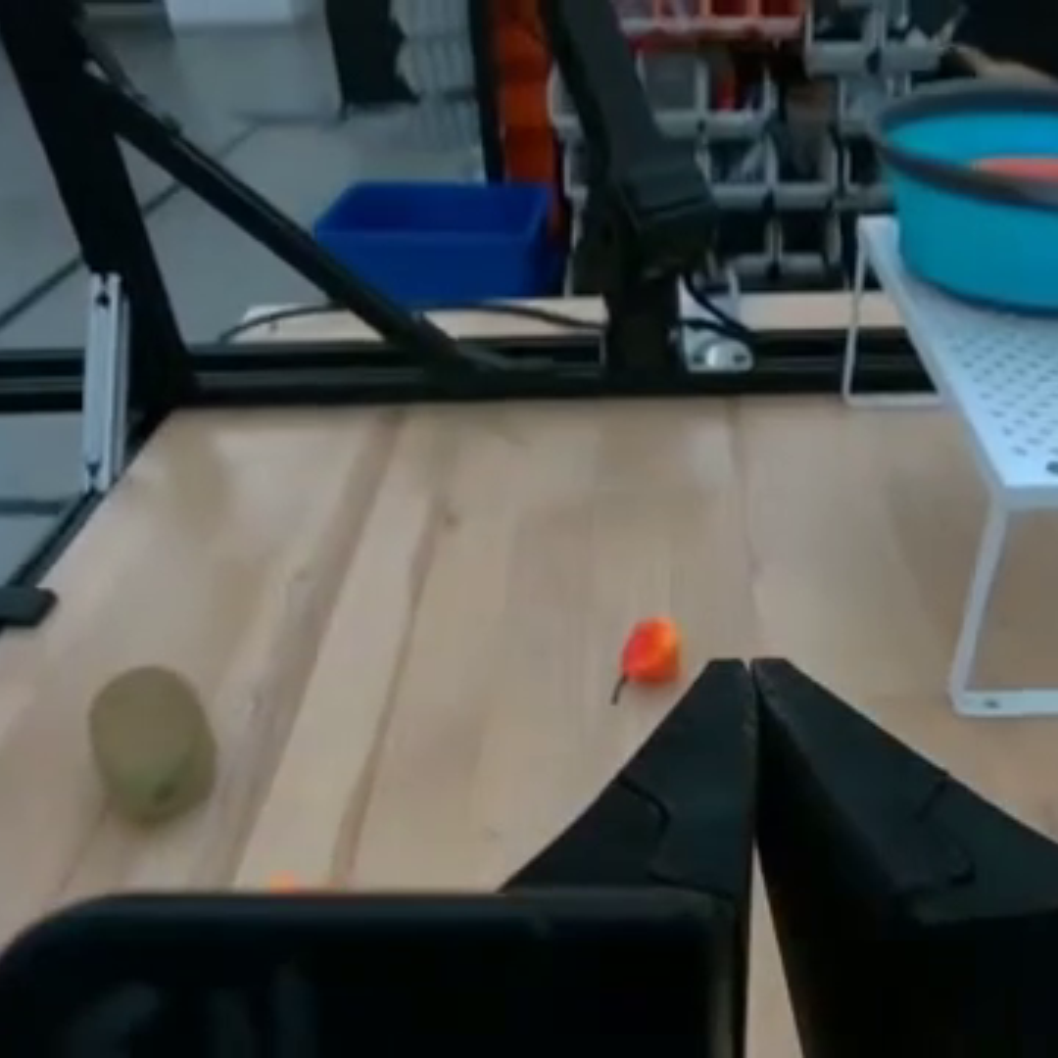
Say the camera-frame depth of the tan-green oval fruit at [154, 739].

40.6 cm.

